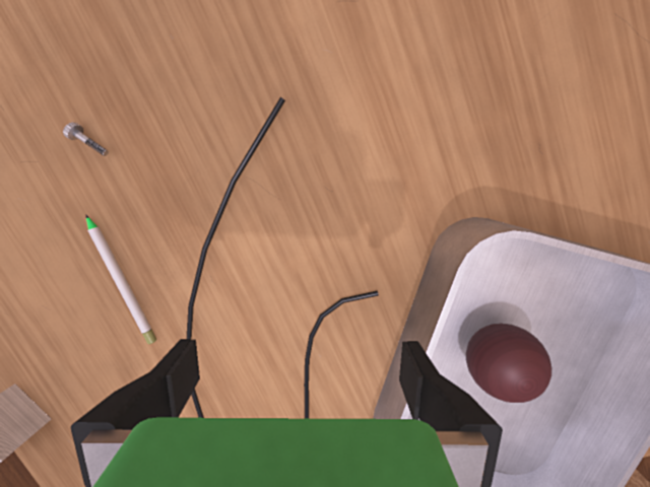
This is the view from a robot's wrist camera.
Q1. Before grasping the ball located at x=509, y=363, what lateral and vertical alignment move is needed? (in millimetres) Write numbers in words.
A1. One hundred forty-six millimetres to the right and forty-five millimetres down

Q2. What depth would a depth sensor at the camera report for the bin located at x=577, y=335? (in millimetres) Write numbers in words.
A2. Two hundred seventy-four millimetres

Q3. How much farther forward along the gripper's pointing direction is the bolt located at x=77, y=133 than the fingertips? (in millimetres) Write numbers in words.
A3. One hundred thirty-one millimetres

Q4. Figure out the distance from the fingertips to the pen located at x=121, y=281. (in millimetres) Write numbers in words.
A4. Two hundred twelve millimetres

Q5. Compute the x-y correction (tool frame, no approach) needed to point the gripper at the bolt located at x=77, y=133. (in millimetres) Write numbers in words.
A5. One hundred eighty-five millimetres to the left and one hundred eighteen millimetres up

Q6. What's the fingertip-to-target distance if the target is the spot at pixel x=527, y=347? (in millimetres) Write numbers in words.
A6. One hundred seventy-six millimetres

Q7. What is the forward (approach-axis) distance from the jaw tips to the ball located at x=509, y=363? (in millimetres) Write numbers in words.
A7. Fifty-seven millimetres

